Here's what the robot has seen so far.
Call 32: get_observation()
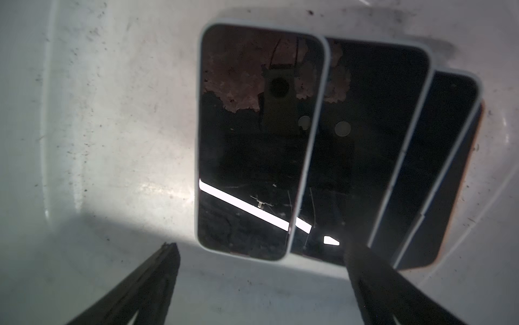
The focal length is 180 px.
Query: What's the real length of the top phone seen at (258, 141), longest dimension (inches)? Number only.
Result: 5.9
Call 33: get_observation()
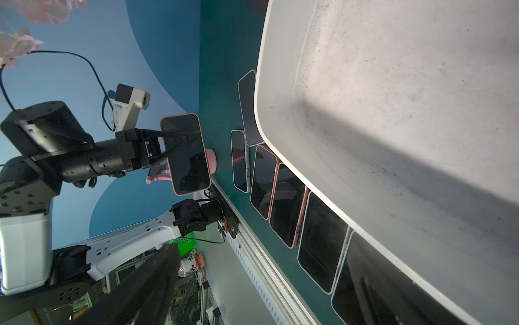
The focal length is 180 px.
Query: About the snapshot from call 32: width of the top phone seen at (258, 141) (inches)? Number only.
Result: 2.9
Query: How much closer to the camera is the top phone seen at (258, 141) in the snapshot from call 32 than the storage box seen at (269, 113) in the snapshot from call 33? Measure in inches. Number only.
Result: 6.2
